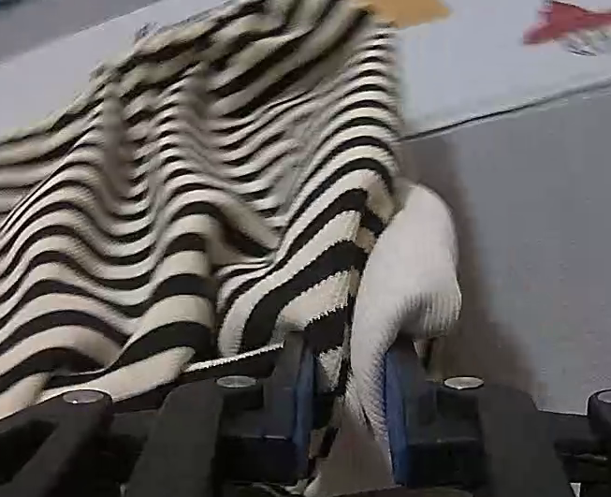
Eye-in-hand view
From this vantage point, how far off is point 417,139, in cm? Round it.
38 cm

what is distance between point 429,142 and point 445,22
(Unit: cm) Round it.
14 cm

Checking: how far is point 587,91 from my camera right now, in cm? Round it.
37 cm

